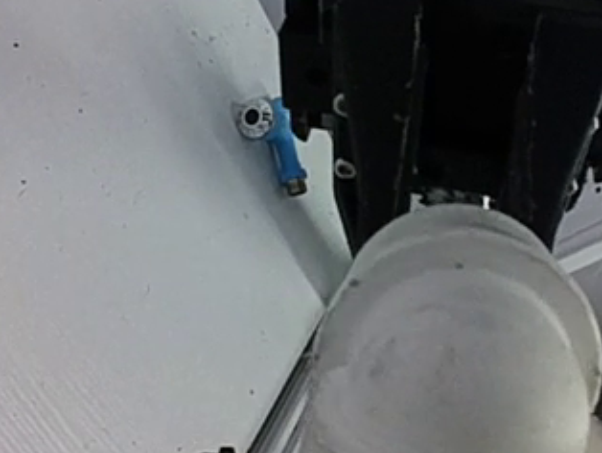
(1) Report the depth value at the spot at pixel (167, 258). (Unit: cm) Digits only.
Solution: 49.5
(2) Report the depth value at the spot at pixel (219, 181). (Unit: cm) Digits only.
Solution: 57.6
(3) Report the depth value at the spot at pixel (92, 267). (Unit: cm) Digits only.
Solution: 43.1
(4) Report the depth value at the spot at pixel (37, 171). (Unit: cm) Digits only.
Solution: 41.1
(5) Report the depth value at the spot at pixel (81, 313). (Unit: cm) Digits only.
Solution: 41.1
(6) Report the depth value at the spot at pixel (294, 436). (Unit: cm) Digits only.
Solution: 53.3
